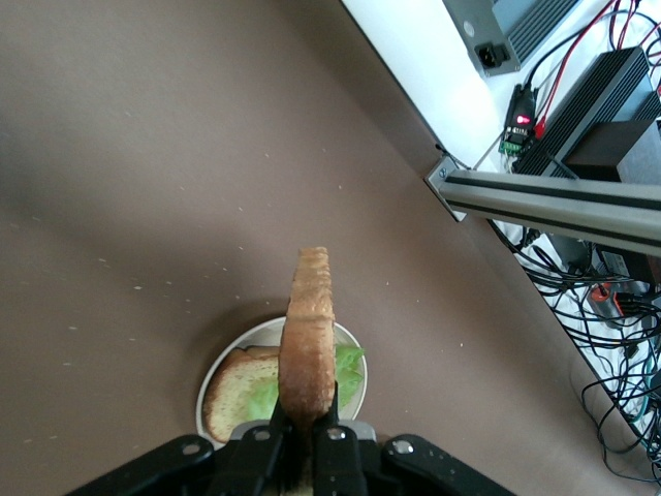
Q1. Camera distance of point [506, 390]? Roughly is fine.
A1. 67 centimetres

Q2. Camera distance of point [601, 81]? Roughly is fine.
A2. 54 centimetres

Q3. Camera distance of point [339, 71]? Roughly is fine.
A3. 41 centimetres

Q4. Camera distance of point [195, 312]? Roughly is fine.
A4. 41 centimetres

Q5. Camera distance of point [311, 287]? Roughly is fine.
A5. 17 centimetres

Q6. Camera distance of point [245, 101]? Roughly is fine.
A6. 38 centimetres

